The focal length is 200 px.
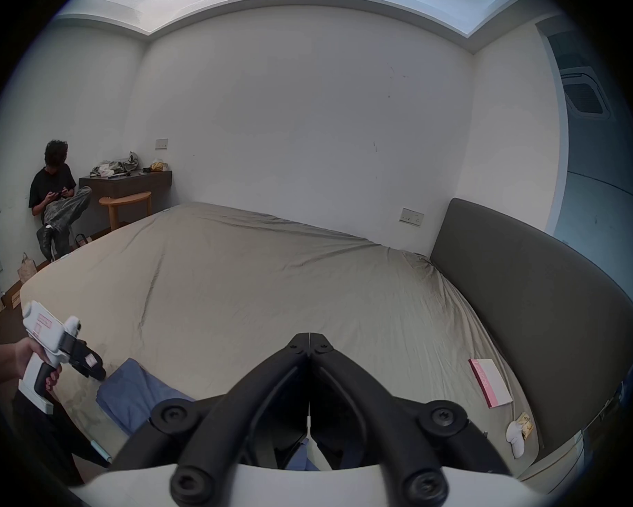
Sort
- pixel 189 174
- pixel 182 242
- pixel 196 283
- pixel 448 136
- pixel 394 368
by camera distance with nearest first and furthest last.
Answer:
1. pixel 394 368
2. pixel 196 283
3. pixel 182 242
4. pixel 448 136
5. pixel 189 174

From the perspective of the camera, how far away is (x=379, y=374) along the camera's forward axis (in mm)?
431

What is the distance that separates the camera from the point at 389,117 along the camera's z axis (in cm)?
104.6

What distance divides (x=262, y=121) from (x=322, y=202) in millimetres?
735

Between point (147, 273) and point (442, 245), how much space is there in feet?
5.441

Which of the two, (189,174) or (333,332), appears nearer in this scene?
(333,332)

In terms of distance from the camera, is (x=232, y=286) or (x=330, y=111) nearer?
(x=232, y=286)

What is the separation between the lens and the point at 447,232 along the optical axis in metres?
1.166

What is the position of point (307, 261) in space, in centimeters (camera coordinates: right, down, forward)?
(-4.4, 3.8, 90.7)

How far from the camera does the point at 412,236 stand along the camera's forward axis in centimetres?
135.7

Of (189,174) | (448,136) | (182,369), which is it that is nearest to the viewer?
(182,369)

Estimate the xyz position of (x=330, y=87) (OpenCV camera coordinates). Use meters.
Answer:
(0.100, -1.109, 1.003)

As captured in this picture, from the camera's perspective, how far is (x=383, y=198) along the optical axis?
1.276 metres

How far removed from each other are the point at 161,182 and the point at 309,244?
54.89 inches

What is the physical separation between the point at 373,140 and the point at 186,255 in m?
1.271

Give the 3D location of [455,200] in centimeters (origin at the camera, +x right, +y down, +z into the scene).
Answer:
(97.9, -37.1, 112.6)

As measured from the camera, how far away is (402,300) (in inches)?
30.37

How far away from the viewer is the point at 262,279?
70.5cm

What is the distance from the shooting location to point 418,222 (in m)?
1.308

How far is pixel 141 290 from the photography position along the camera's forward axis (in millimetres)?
460

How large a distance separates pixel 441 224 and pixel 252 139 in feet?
4.977

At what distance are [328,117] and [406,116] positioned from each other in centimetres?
53.2

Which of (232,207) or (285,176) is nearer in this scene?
(285,176)
